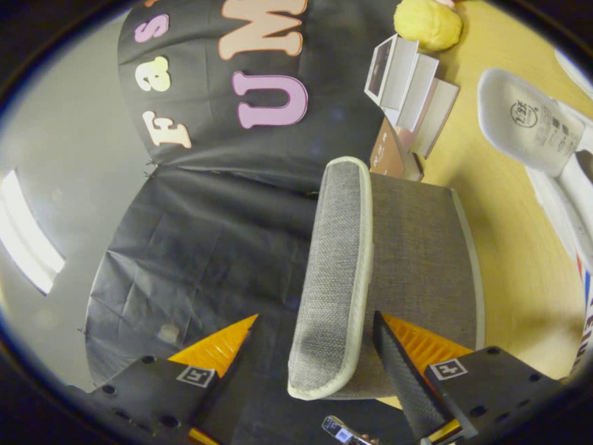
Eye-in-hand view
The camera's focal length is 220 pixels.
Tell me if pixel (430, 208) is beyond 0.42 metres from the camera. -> no
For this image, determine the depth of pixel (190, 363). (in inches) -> 2.9 inches
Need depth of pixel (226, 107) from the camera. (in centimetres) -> 88.8 centimetres
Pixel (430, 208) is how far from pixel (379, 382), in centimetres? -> 20.5 centimetres
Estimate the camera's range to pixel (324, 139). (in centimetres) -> 94.2 centimetres
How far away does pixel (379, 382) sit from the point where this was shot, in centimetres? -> 10.5 centimetres
